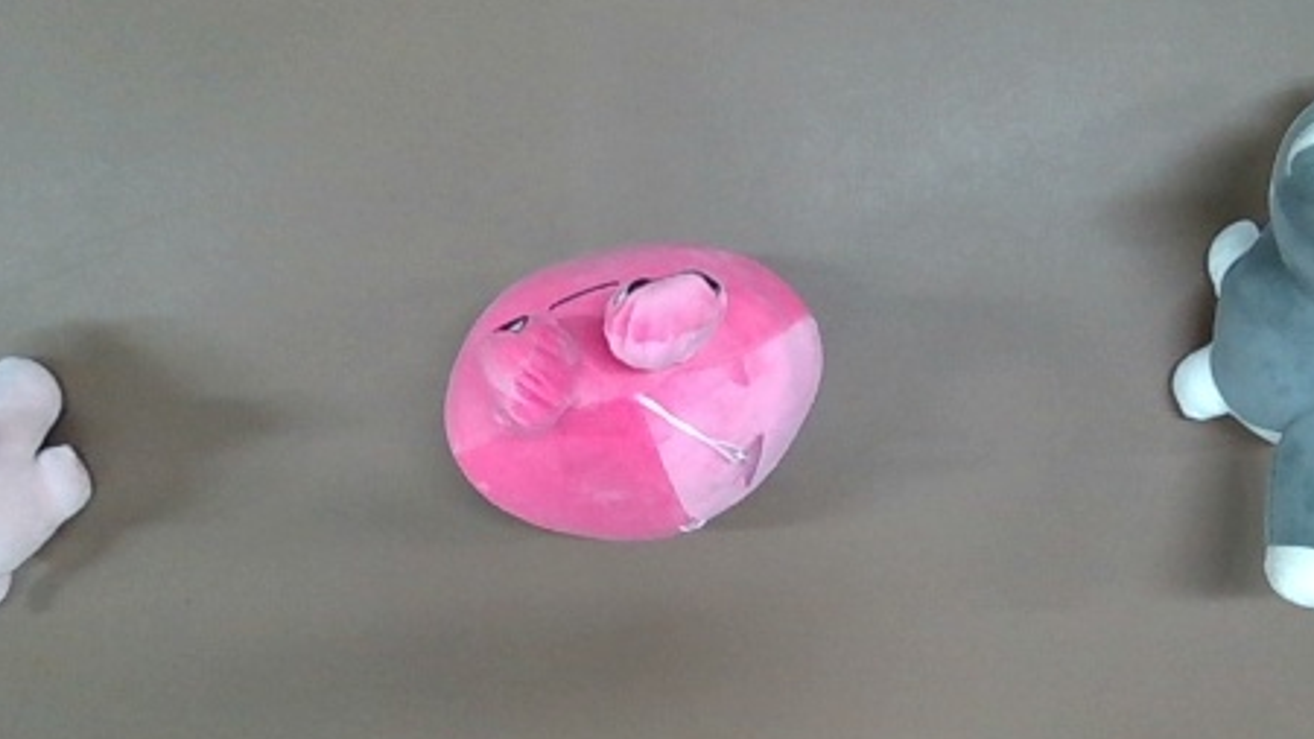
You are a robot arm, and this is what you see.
Q: Looking at the pink toy seen at <635, 387>, how wide is it? No need to be exact. Spell it out.
A: Eighteen centimetres
